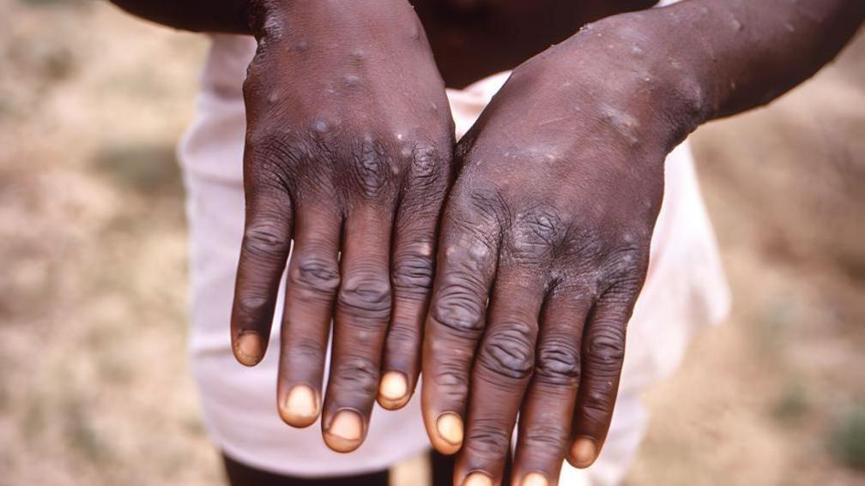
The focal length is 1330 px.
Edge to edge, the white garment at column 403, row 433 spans 30.0cm.
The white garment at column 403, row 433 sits 77.6cm from the camera.
